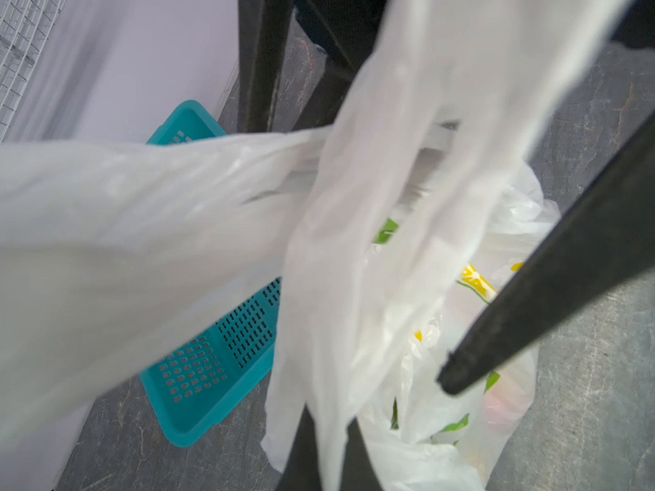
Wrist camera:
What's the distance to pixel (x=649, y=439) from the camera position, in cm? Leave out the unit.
25.9
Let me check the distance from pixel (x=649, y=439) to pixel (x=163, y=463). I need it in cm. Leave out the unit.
59.2
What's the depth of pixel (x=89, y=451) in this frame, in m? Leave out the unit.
0.482
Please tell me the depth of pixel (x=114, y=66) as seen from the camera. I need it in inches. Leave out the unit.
15.2
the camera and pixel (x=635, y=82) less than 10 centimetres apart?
no
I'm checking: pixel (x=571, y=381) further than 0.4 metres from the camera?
no
